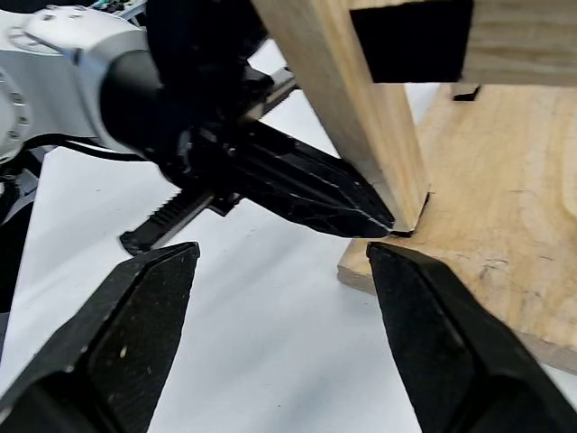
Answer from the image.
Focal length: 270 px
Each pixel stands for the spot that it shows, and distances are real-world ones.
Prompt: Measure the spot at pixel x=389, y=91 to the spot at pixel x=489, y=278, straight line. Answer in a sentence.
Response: The real-world distance between the spot at pixel x=389, y=91 and the spot at pixel x=489, y=278 is approximately 4.0 inches.

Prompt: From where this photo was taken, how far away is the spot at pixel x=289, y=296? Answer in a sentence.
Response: From where the picture was taken, the spot at pixel x=289, y=296 is about 7.7 inches away.

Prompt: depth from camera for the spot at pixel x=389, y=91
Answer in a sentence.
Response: In camera coordinates, the spot at pixel x=389, y=91 has a depth of 4.0 inches.

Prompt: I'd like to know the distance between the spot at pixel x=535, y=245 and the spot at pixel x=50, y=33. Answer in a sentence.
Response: The real-world distance between the spot at pixel x=535, y=245 and the spot at pixel x=50, y=33 is approximately 10.2 inches.

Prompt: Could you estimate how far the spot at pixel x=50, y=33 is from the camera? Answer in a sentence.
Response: The depth at the spot at pixel x=50, y=33 is 5.0 inches.

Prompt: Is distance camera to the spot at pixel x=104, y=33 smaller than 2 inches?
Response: no

